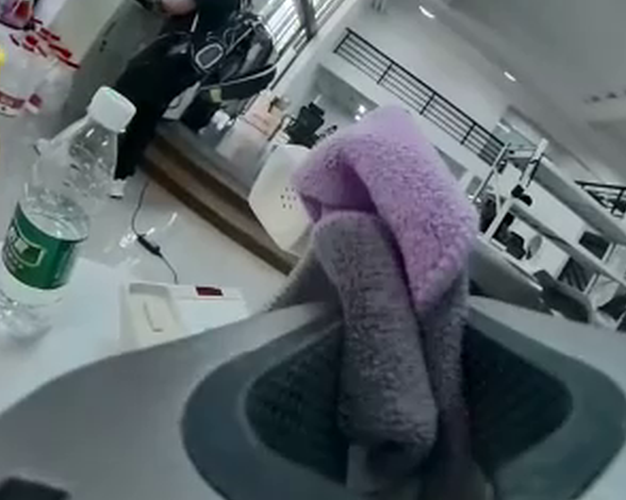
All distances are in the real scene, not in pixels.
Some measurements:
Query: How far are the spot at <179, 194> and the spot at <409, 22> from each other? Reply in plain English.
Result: Straight-line distance, the spot at <179, 194> to the spot at <409, 22>: 560 cm.
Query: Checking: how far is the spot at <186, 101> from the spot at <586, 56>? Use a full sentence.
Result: As the crow flies, the spot at <186, 101> to the spot at <586, 56> is 382 cm.
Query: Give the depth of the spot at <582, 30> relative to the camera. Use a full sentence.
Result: The range from the camera to the spot at <582, 30> is 153 cm.
